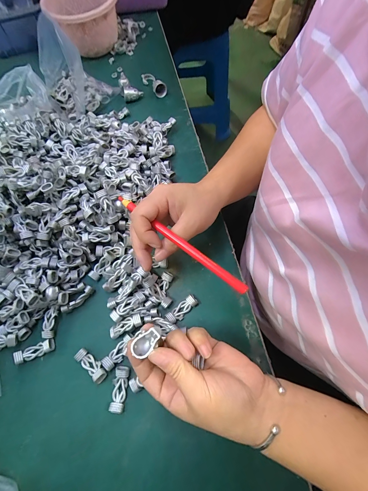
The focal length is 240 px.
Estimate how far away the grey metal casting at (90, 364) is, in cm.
28.3
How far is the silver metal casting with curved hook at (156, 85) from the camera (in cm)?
47.7
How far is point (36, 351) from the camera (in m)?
0.287
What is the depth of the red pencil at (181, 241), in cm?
25.0
